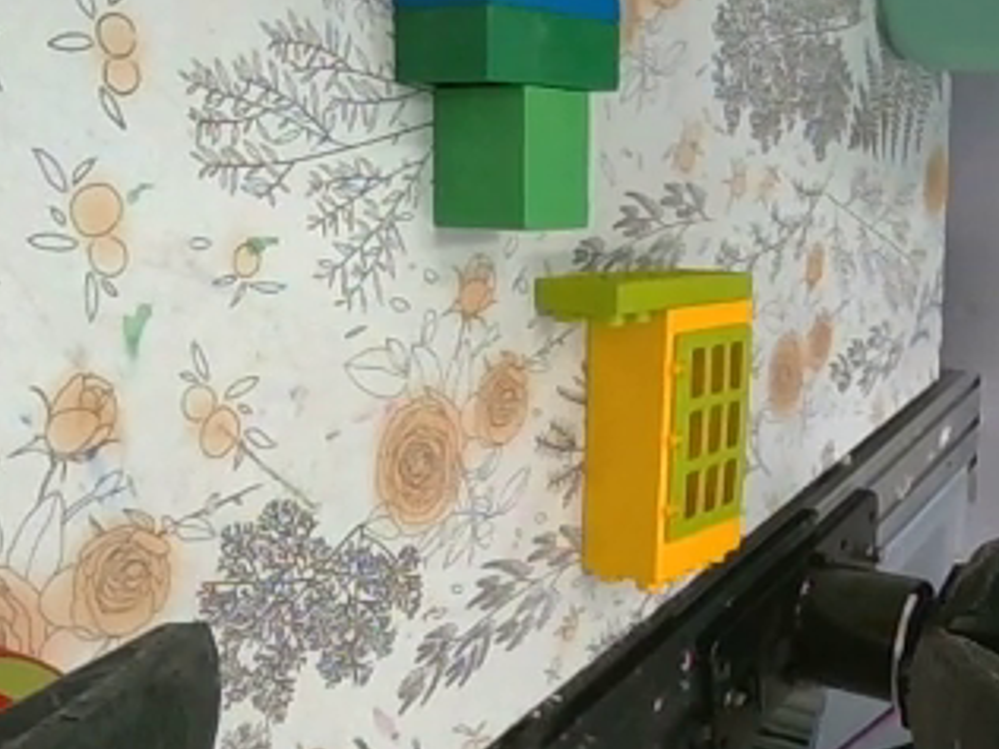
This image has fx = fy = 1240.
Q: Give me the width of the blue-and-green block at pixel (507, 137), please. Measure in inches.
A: about 1.7in
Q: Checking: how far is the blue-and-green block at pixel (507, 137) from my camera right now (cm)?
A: about 33.5cm
